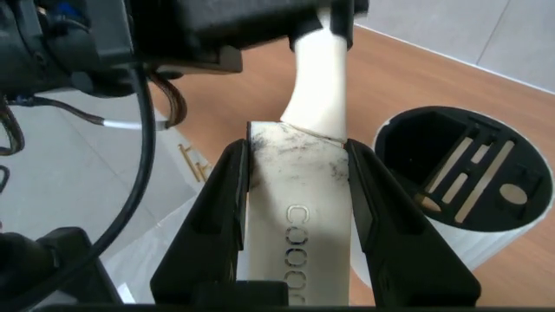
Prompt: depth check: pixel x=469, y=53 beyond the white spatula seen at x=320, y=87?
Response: yes

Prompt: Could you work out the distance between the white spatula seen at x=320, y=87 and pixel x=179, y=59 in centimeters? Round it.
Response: 7

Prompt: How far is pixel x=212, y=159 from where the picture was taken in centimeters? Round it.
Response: 54

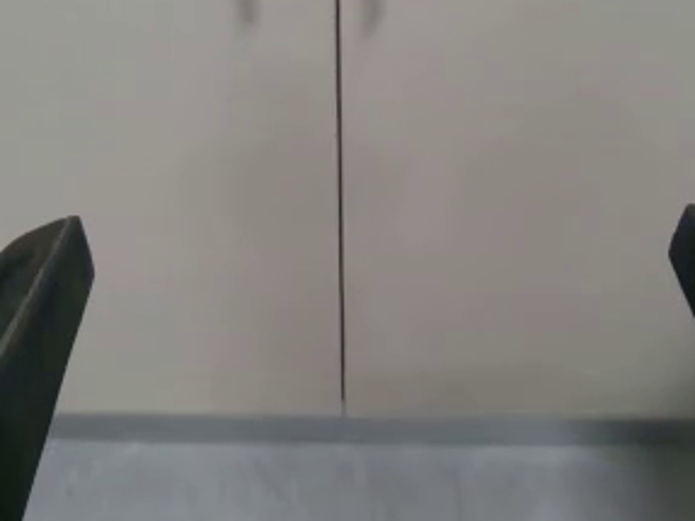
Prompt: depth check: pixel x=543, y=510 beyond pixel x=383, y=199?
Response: yes

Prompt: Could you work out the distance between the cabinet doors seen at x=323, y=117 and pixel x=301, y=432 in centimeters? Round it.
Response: 45

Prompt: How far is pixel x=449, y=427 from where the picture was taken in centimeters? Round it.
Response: 89

